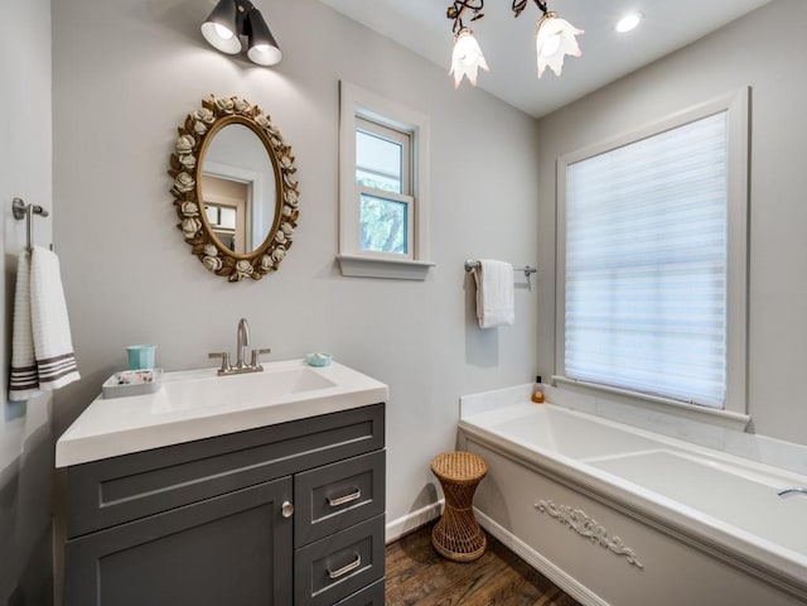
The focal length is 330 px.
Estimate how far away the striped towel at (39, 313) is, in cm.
83.6
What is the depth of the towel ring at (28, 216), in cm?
86.4
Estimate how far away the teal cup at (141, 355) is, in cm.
112.5
